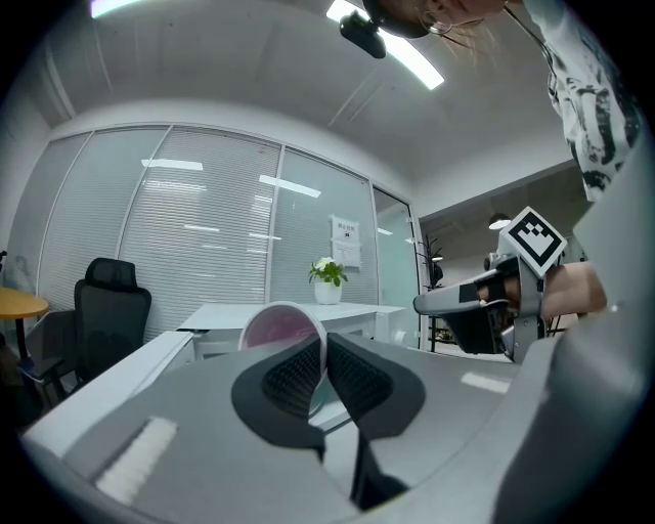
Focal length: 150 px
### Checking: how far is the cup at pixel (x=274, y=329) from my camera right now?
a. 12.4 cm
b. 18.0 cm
a.

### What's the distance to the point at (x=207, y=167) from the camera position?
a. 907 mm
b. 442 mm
a.

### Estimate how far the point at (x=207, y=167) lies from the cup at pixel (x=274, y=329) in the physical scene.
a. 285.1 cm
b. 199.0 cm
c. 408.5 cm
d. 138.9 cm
d.

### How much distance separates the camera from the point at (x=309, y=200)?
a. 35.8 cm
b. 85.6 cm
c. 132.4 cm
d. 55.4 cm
c.

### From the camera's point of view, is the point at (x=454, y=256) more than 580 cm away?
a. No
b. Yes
a.

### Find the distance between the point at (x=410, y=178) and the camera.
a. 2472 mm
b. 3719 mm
a.

